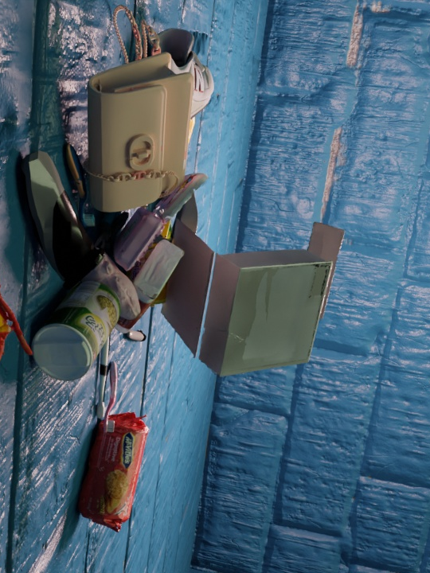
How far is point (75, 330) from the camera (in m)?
0.773
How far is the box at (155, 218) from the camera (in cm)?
94.1
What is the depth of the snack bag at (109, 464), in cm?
110.3
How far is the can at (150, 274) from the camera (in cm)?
113.6
